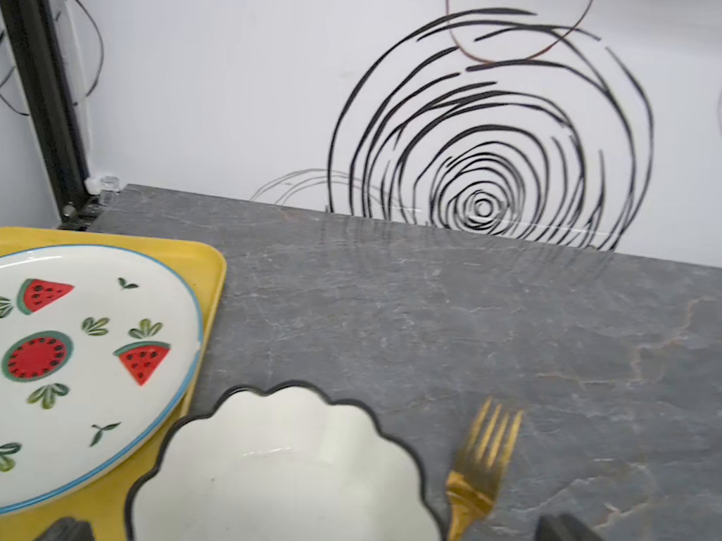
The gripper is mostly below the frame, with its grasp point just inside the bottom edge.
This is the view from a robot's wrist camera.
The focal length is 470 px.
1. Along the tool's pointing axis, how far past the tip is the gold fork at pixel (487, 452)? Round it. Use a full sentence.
In the gripper's forward direction, the gap from the tips to the gold fork at pixel (487, 452) measures 15cm.
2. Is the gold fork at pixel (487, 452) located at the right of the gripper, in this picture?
Yes.
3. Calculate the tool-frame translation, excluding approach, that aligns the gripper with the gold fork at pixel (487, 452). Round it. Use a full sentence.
The sideways and vertical offset from the gripper's axis to the gold fork at pixel (487, 452) is 11cm right and 14cm down.
